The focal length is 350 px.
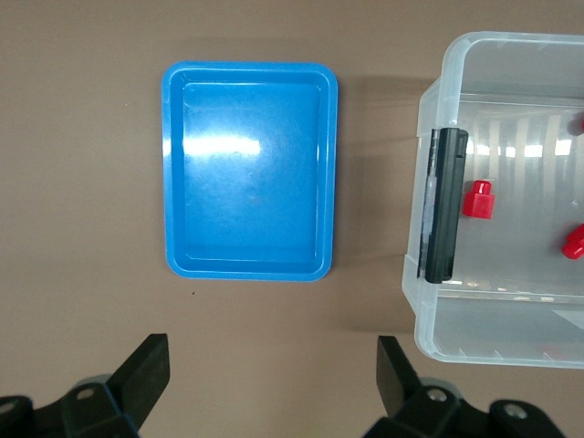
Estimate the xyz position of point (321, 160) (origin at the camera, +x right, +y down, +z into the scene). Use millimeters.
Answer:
(42, -98, 552)

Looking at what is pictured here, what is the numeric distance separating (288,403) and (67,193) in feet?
1.721

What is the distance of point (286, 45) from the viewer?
54.0 cm

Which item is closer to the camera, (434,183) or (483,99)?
(434,183)

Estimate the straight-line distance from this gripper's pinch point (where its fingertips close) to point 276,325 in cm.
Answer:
45.9

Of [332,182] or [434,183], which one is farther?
[332,182]

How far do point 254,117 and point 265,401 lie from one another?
49.2 centimetres

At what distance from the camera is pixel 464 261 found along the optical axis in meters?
0.585

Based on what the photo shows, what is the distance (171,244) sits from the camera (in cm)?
56.2

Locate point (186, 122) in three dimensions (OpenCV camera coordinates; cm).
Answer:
(-17.1, -15.9, 55.8)

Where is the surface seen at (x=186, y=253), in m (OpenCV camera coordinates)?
(-0.180, 0.050, 0.587)

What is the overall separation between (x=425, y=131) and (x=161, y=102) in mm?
393

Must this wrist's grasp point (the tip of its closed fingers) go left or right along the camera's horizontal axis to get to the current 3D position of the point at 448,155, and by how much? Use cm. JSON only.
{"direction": "right", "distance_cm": 18.1}

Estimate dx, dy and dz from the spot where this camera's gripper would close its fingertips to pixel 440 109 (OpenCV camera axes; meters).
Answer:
(0.176, -0.192, 0.236)

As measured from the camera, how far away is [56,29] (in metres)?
0.541

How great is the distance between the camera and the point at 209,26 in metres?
0.538

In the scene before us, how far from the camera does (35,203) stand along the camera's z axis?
582 millimetres

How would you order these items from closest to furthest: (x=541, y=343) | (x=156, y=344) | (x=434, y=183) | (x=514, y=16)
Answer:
(x=156, y=344) → (x=434, y=183) → (x=541, y=343) → (x=514, y=16)

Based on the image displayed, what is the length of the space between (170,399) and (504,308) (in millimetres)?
599

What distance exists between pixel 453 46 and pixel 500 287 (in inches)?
15.86

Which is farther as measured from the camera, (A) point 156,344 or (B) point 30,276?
(B) point 30,276

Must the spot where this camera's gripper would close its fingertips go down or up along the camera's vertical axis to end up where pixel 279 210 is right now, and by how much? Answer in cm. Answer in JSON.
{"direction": "up", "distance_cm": 8.3}

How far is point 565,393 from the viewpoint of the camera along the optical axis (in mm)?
622

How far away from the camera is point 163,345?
0.148 m

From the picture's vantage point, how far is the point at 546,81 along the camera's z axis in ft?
1.561

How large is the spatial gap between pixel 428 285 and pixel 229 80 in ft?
1.348

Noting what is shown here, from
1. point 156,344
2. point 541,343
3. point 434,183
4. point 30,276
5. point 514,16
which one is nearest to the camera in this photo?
point 156,344
